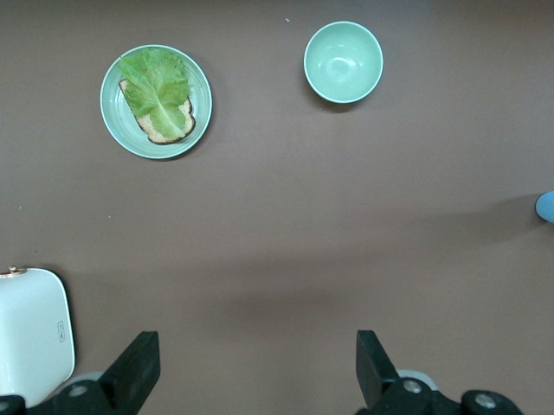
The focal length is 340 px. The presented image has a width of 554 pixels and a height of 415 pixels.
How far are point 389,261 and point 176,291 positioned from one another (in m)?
0.42

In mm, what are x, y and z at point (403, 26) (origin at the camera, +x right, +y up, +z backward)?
(227, 339, -609)

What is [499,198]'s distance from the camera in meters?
0.64

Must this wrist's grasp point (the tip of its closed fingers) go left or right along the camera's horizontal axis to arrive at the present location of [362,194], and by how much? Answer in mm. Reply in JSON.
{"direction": "right", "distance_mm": 167}

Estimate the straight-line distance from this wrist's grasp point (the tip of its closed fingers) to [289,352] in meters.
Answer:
0.55

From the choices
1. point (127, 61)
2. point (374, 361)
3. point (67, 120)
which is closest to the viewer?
point (374, 361)

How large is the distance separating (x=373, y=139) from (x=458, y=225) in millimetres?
235

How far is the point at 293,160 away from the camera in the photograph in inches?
24.85

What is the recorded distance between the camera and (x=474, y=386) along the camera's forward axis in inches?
26.74

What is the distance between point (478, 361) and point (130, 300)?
0.71m

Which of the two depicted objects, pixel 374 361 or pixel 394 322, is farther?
pixel 394 322

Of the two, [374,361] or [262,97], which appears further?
[262,97]

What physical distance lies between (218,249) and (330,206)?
0.753ft

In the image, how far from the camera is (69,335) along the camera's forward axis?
2.113 ft

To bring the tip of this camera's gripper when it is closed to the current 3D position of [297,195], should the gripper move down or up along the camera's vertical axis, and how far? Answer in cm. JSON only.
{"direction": "up", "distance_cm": 9.2}

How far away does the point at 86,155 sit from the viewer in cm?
62.6

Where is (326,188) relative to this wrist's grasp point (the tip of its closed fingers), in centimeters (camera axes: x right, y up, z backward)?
(9.9, 10.6, -47.2)

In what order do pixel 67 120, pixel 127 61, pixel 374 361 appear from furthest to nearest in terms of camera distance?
pixel 67 120 → pixel 127 61 → pixel 374 361

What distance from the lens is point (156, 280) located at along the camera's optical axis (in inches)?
25.65

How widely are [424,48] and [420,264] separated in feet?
1.33

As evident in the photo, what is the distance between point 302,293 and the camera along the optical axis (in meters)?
0.66

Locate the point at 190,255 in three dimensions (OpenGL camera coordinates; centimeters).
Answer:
(-17.3, -8.5, -64.7)

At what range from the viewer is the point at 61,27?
603 mm

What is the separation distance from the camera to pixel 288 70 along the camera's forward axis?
2.017 ft

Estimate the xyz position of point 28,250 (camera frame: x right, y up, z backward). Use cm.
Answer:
(-48.7, -7.6, -64.3)

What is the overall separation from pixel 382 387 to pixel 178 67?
609 mm

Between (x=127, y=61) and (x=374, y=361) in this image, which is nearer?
(x=374, y=361)
